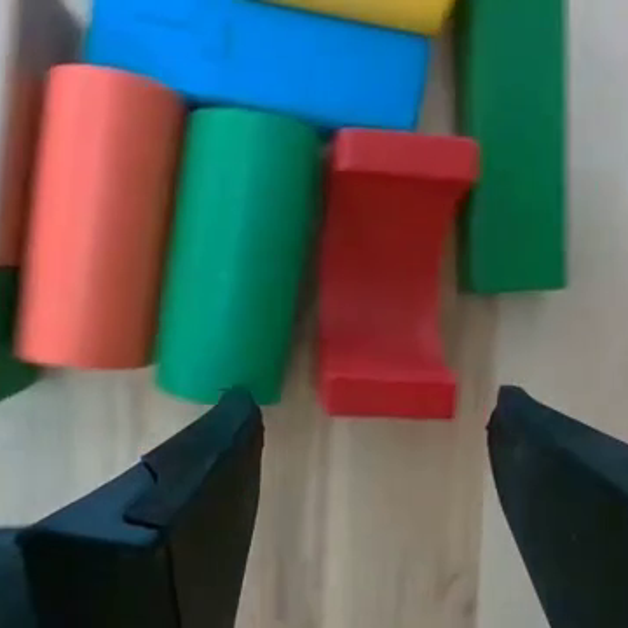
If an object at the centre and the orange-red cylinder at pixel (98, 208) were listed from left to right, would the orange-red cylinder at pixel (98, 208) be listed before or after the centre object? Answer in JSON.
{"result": "before"}
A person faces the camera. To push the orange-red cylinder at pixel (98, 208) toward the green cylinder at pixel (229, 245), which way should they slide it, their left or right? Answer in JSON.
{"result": "left"}
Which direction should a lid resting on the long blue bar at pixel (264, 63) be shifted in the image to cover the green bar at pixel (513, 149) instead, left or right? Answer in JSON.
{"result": "right"}
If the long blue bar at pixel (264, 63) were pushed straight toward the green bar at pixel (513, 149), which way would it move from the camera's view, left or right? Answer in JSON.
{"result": "right"}
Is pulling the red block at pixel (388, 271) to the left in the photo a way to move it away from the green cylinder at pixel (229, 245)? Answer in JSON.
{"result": "no"}
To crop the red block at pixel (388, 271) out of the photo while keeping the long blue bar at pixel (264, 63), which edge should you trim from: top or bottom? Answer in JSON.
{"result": "bottom"}
